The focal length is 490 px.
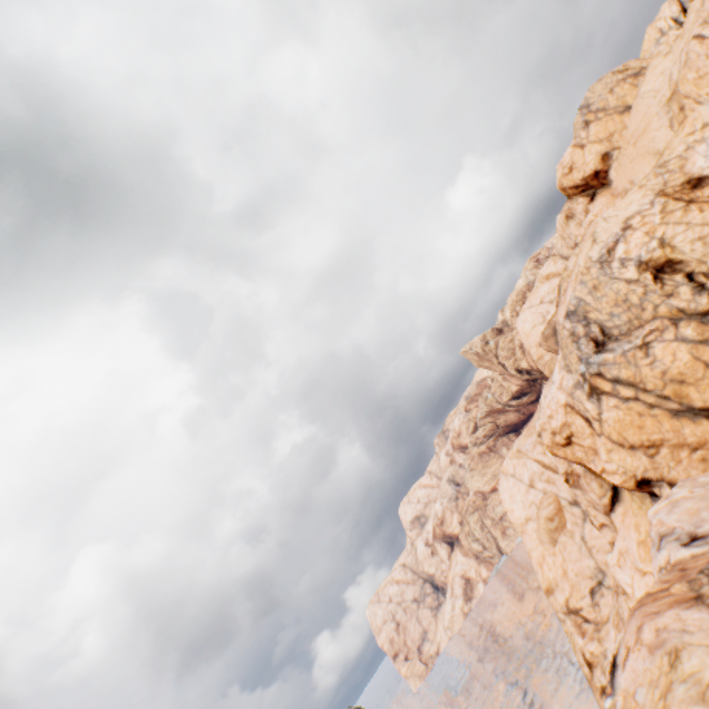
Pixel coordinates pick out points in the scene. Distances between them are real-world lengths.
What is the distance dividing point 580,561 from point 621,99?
49.3 meters

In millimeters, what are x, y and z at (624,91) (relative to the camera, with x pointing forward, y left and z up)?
(46370, -28353, 27222)

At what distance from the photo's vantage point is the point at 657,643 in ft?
45.7

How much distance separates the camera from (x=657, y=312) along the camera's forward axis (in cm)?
2889

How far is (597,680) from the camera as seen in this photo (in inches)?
1961

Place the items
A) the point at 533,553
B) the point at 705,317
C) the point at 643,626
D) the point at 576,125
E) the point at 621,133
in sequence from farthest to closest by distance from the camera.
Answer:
the point at 533,553
the point at 576,125
the point at 621,133
the point at 705,317
the point at 643,626

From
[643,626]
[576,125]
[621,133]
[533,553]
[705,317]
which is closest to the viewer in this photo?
[643,626]

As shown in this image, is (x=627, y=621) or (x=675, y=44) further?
(x=675, y=44)

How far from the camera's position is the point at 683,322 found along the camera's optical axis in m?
28.2

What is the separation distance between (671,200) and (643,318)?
7.87 meters

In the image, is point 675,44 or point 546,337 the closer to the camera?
point 675,44

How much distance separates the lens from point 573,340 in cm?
3452

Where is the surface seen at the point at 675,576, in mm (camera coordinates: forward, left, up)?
(15908, -10354, -6899)

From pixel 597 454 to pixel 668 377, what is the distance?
372 inches

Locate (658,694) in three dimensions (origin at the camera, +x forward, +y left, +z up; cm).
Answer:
(1281, -769, -828)

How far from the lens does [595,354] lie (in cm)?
3270

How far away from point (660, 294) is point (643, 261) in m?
2.40

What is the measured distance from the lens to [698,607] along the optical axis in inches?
547

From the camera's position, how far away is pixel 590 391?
33.8m

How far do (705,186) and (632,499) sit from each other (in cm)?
2345

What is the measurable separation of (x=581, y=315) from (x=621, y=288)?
3881 millimetres

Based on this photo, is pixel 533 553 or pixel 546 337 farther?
pixel 533 553

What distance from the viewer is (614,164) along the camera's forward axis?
152 feet
